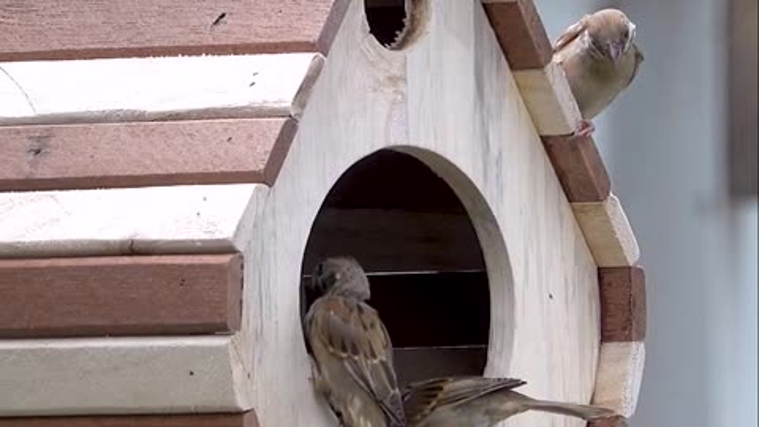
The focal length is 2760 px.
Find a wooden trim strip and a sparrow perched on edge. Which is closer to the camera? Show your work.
Wooden trim strip: at (619, 377), depth ≈ 164.4 cm
Sparrow perched on edge: at (598, 60), depth ≈ 187.4 cm
Comparison: 164.4 < 187.4
Closer: wooden trim strip
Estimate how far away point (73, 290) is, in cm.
122.8
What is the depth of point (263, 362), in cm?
127.9
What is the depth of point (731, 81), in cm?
233.6
